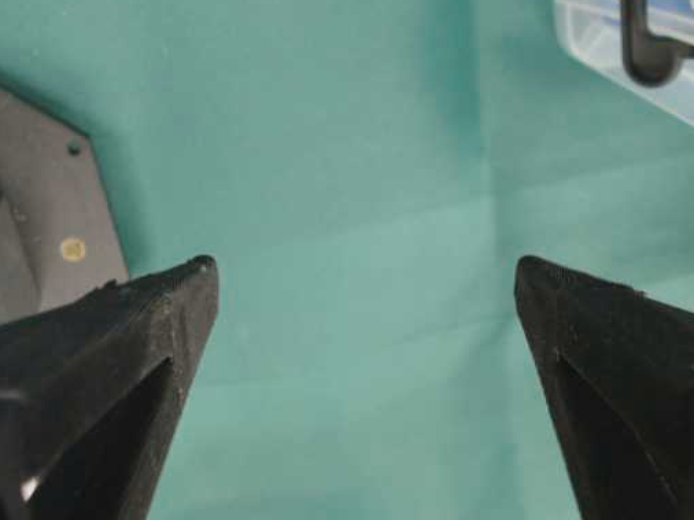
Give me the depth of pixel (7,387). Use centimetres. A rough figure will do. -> 10 centimetres
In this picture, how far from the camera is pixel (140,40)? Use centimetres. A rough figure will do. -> 37 centimetres
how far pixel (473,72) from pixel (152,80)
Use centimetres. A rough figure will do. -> 15 centimetres
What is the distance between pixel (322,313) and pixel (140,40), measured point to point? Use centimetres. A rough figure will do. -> 16 centimetres
